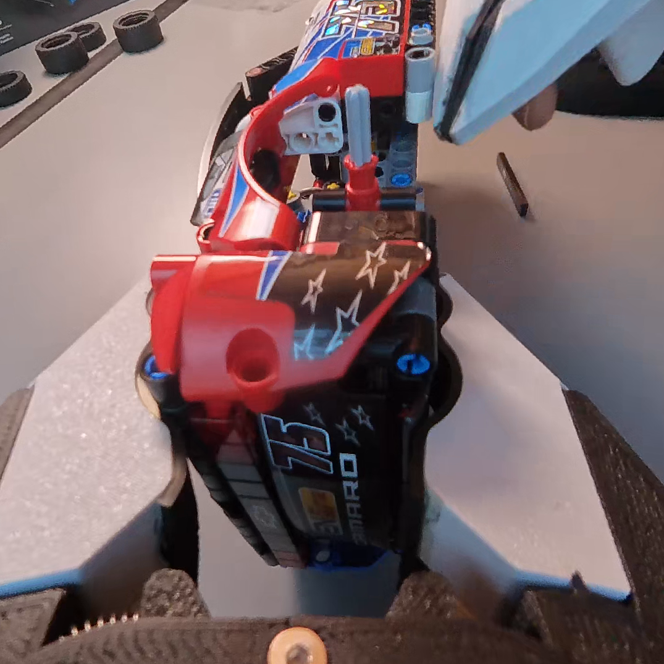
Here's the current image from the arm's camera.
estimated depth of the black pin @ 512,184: 27.5 cm.
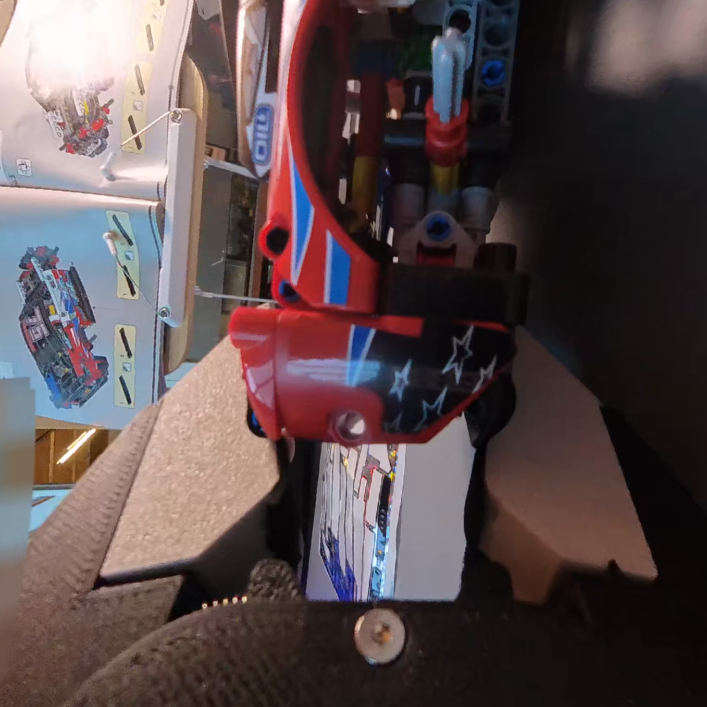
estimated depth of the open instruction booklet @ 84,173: 43.9 cm.
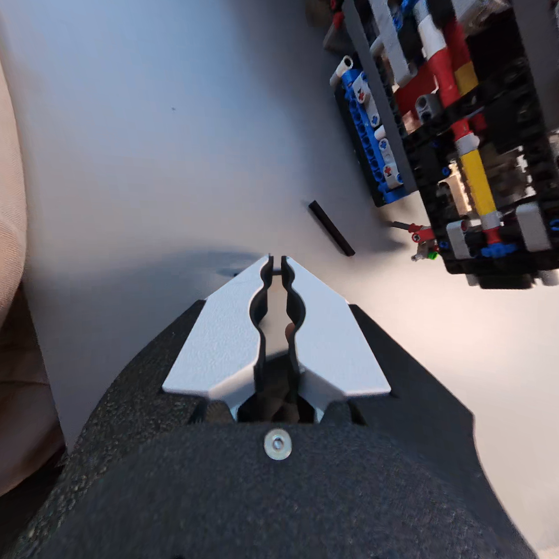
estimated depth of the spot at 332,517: 4.0 cm.
